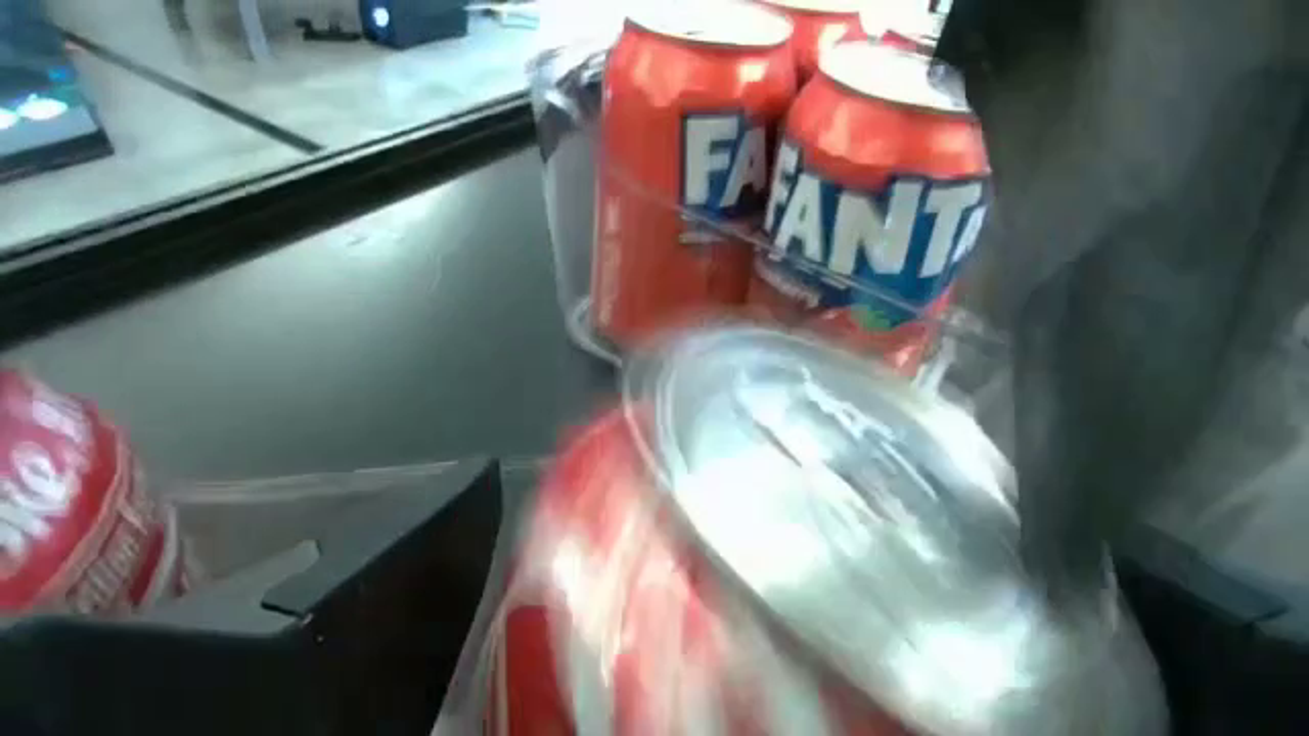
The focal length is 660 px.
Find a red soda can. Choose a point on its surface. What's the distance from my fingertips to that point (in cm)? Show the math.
Where the fingertips would meet: pixel (721, 489), depth ≈ 11.0 cm
Red soda can: pixel (698, 68), depth ≈ 19.9 cm
Forward = object depth - fingertip depth = 19.9 - 11.0 = 8.9 cm
Right of the fingertips ≈ 0.1 cm
Down from the fingertips ≈ -11.1 cm
Total distance = √(forward² + right² + down²) = √(8.9² + 0.1² + (-11.1)²) = 14.2 cm
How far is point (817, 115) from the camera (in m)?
0.189
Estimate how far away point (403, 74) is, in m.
2.628
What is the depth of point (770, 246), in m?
0.215
